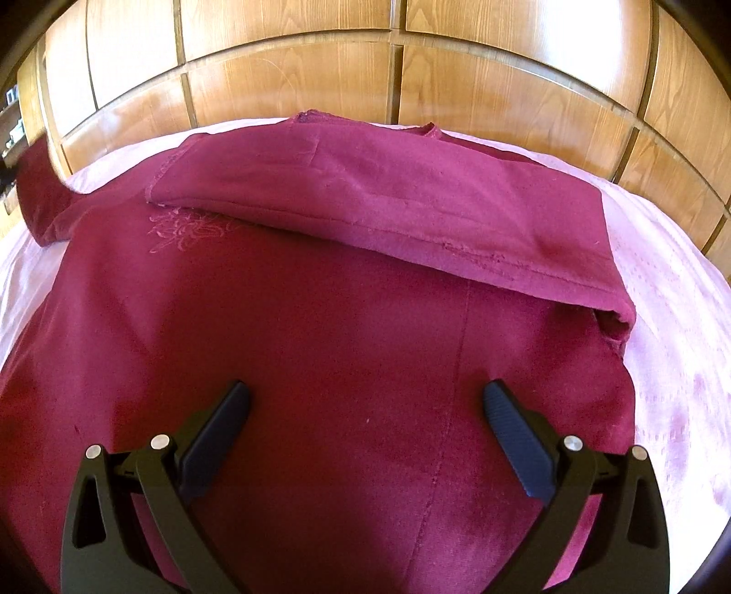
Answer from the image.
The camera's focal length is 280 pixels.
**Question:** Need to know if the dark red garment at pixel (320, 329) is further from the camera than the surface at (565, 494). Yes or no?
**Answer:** Yes

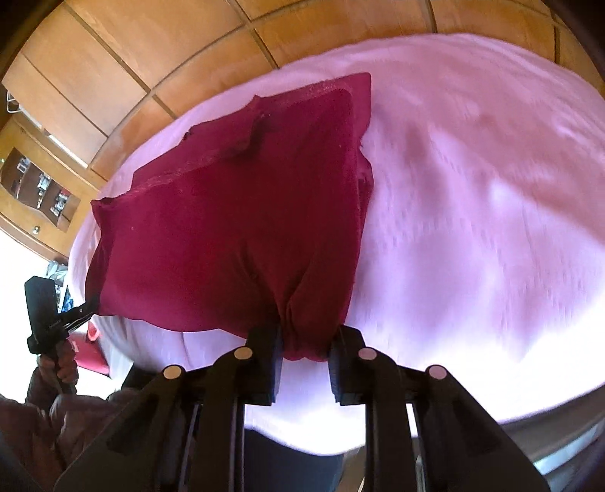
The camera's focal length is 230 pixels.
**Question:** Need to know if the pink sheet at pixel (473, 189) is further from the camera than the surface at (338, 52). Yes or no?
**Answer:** No

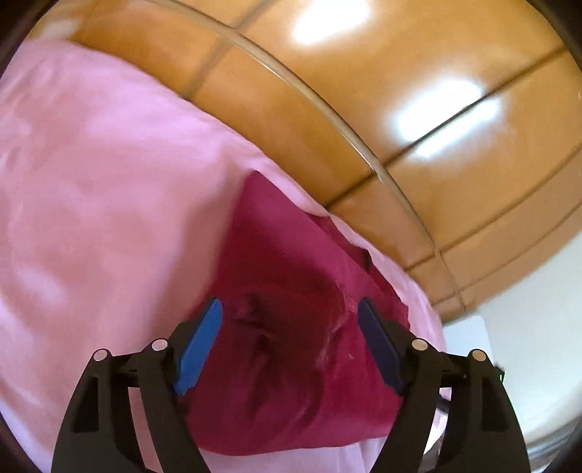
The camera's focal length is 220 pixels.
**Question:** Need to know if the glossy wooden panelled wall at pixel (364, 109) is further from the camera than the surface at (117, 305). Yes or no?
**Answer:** Yes

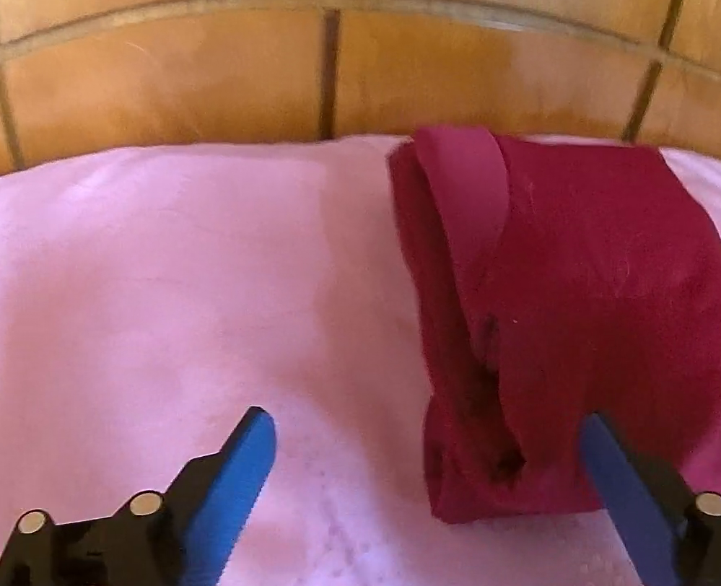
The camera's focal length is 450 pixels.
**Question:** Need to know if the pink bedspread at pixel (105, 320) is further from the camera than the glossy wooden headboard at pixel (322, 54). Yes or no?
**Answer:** No

